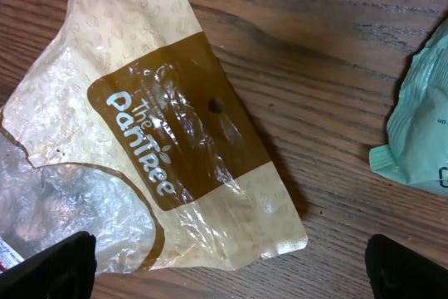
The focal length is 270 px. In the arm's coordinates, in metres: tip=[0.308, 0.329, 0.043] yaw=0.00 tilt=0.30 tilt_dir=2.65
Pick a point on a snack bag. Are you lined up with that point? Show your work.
Snack bag: pixel (122, 157)
Spot straight below the gripper: (258, 196)
Error right in the picture: about -0.067 m
Error up in the picture: about 0.018 m
Picture right, in the arm's axes = (cos(yaw), sin(yaw)) = (cos(0.00), sin(0.00)) = (1.000, 0.000)
Picture up, in the arm's axes = (-sin(yaw), cos(yaw)) = (0.000, 1.000)
Move = error right * picture right + error up * picture up = -0.067 * (1.000, 0.000) + 0.018 * (0.000, 1.000) = (-0.067, 0.018) m
Target = tip + move = (0.308, 0.329) + (-0.067, 0.018) = (0.241, 0.347) m
Length of the move = sqrt((-0.067)^2 + 0.018^2) = 0.069 m
Lined up (within 0.02 m)? 0.069 >= 0.02, so no
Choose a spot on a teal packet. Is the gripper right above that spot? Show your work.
Teal packet: pixel (441, 157)
Spot straight below the gripper: (258, 196)
Error right in the picture: about 0.067 m
Error up in the picture: about 0.032 m
Picture right, in the arm's axes = (cos(yaw), sin(yaw)) = (cos(0.00), sin(0.00)) = (1.000, 0.000)
Picture up, in the arm's axes = (-sin(yaw), cos(yaw)) = (0.000, 1.000)
Move = error right * picture right + error up * picture up = 0.067 * (1.000, 0.000) + 0.032 * (0.000, 1.000) = (0.067, 0.032) m
Target = tip + move = (0.308, 0.329) + (0.067, 0.032) = (0.375, 0.361) m
Length of the move = sqrt(0.067^2 + 0.032^2) = 0.074 m
Lined up (within 0.02 m)? 0.074 >= 0.02, so no
